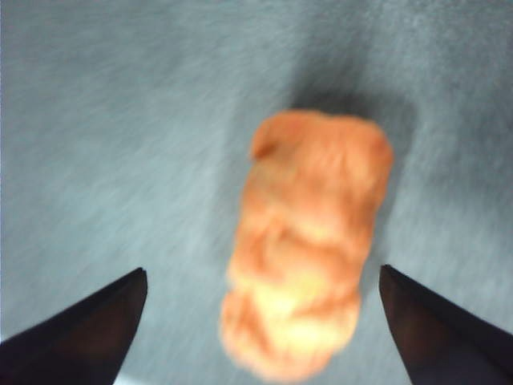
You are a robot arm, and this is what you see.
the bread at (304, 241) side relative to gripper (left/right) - right
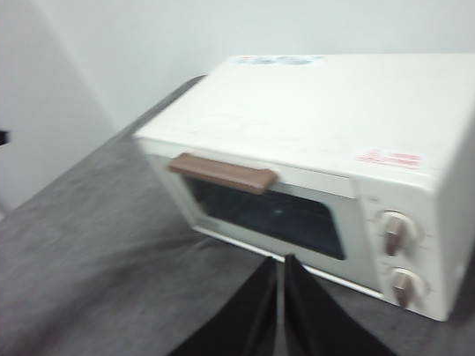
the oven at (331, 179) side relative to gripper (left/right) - right
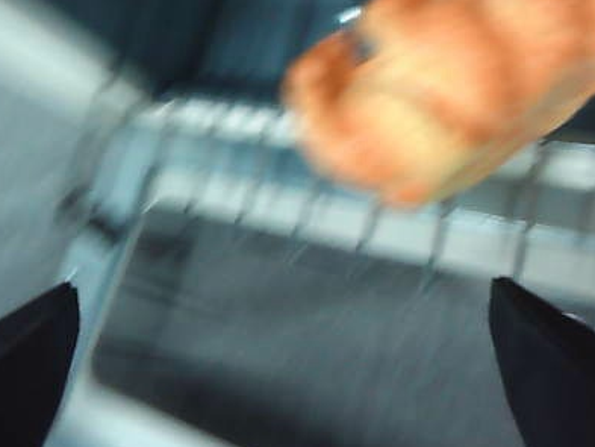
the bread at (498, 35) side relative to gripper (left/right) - right
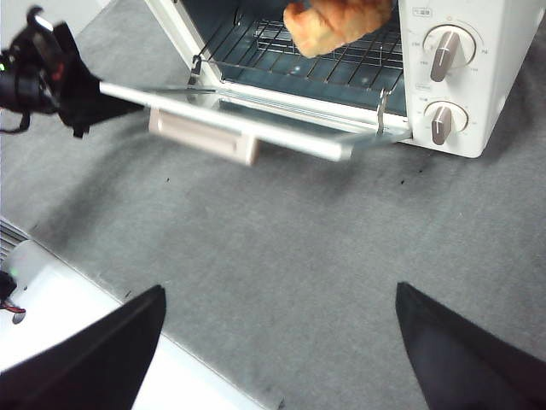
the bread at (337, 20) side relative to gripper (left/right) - right
